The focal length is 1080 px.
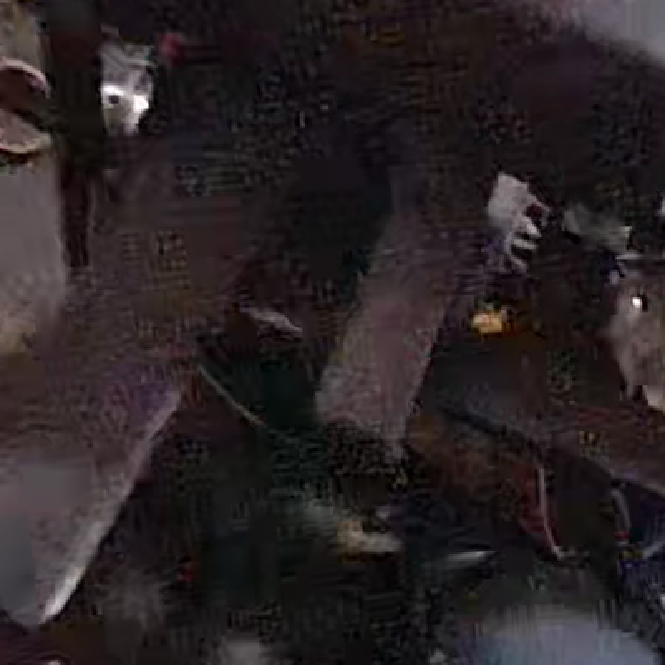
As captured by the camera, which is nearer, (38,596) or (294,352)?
(38,596)

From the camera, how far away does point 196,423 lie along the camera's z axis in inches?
20.69

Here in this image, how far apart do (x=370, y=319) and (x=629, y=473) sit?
0.150 metres

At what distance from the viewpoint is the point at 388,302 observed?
54.0cm

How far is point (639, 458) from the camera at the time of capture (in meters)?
0.521

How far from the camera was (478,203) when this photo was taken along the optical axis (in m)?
0.534

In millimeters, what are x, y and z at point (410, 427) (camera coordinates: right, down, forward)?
(39, 47, 543)

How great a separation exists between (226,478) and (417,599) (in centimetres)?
11.4

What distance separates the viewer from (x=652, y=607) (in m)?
0.510

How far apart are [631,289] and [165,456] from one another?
0.778 feet

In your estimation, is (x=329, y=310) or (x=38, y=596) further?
(x=329, y=310)

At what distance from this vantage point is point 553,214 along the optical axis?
0.528 m

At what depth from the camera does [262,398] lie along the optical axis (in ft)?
1.759

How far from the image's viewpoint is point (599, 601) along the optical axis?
52.0cm

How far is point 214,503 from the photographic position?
0.531 m

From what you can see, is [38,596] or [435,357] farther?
[435,357]

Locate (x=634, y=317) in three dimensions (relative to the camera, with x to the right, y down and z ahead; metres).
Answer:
(0.147, -0.008, 0.521)

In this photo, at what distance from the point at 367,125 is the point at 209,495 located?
0.626 ft

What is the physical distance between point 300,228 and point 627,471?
0.199 m

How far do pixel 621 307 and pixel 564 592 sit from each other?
146 mm

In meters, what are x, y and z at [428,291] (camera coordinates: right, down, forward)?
(0.048, -0.020, 0.540)
